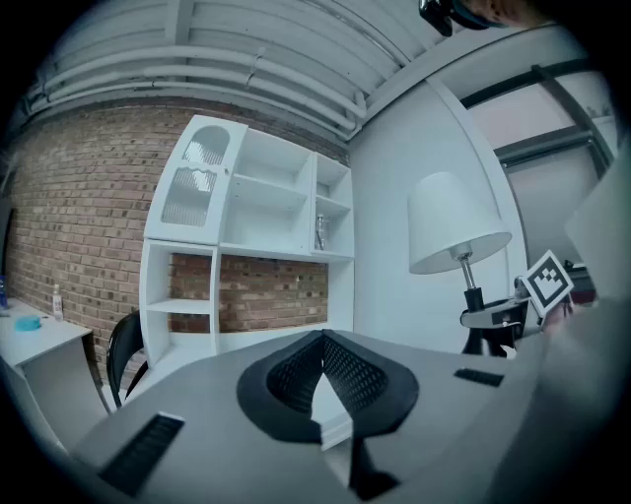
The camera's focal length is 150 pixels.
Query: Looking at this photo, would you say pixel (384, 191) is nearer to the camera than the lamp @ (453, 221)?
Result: No
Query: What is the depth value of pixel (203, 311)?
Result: It's 18 inches away.
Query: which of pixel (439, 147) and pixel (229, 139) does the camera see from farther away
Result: Pixel (439, 147) is the farther one.
